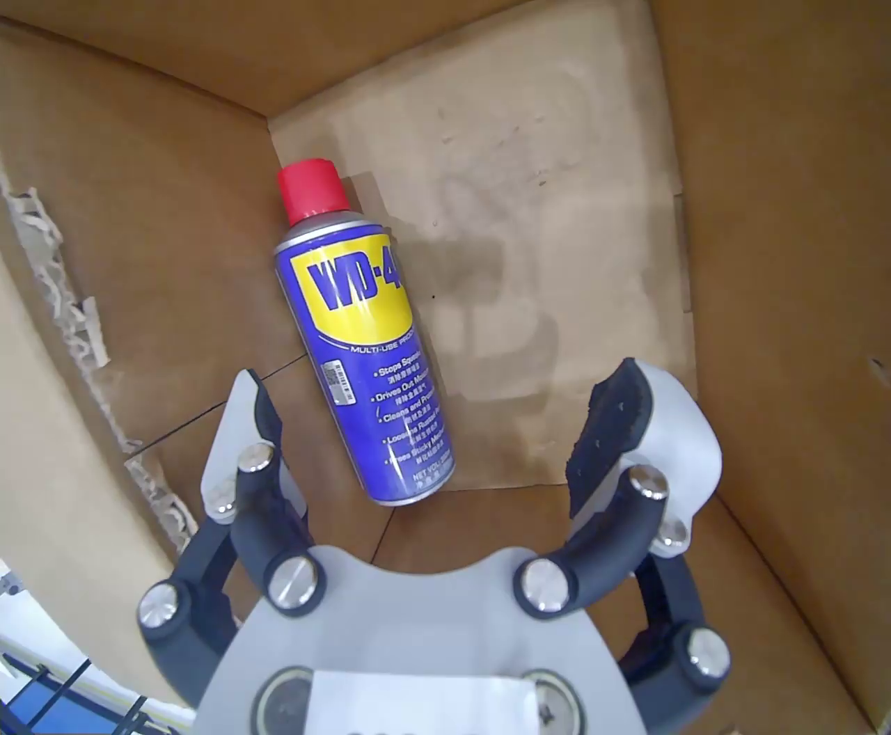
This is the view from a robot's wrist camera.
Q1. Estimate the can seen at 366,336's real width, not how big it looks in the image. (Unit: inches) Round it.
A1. ~2 in

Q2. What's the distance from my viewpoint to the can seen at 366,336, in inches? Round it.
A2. ~7 in

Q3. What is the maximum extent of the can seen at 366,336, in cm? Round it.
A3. ~20 cm

